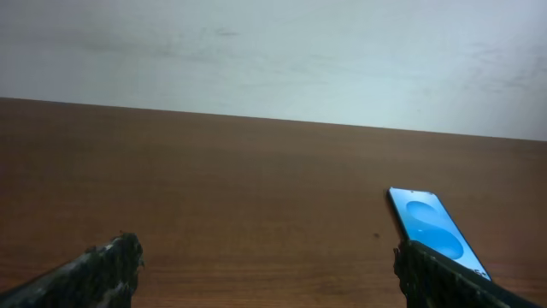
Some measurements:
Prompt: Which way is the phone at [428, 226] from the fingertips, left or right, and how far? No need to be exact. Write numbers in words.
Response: Right: twenty centimetres

